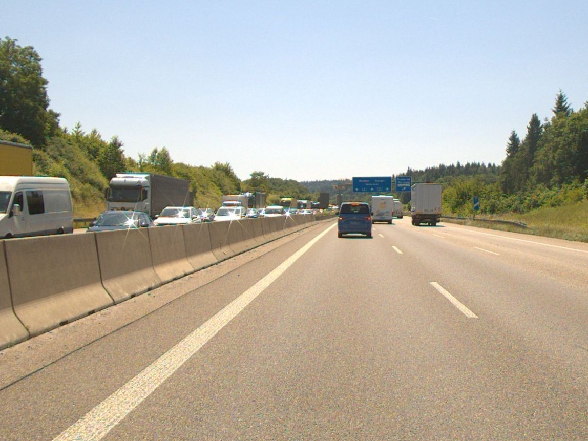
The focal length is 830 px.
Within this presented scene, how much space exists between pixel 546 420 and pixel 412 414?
0.99 meters

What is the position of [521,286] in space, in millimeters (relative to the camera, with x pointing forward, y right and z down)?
(16493, 4608, 1281)

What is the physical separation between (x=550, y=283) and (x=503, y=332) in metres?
7.49

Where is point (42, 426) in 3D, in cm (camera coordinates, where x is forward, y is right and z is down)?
(593, -173, 136)

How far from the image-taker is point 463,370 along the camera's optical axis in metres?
7.78

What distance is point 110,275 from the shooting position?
1405 centimetres

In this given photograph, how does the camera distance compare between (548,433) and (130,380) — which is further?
(130,380)

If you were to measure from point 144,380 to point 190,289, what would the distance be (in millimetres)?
8377

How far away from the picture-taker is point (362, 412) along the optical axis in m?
6.37

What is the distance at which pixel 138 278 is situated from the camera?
51.1 feet

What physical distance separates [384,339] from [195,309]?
395 cm

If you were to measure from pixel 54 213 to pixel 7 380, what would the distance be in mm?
24443

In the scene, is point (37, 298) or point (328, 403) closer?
point (328, 403)

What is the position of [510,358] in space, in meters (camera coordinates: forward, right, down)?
(8.42, 2.24, 1.37)

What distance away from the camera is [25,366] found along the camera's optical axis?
824 centimetres

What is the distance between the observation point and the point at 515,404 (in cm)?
653

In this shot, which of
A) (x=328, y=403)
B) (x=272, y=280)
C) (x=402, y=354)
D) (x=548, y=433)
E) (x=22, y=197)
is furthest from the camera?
(x=22, y=197)

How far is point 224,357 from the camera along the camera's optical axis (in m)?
8.59

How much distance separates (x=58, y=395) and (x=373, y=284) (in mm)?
10944

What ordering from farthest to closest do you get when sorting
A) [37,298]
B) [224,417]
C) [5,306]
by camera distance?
[37,298], [5,306], [224,417]

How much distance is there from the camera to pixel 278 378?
756 centimetres

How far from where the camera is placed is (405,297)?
14358mm

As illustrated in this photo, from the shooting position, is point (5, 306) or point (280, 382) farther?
point (5, 306)
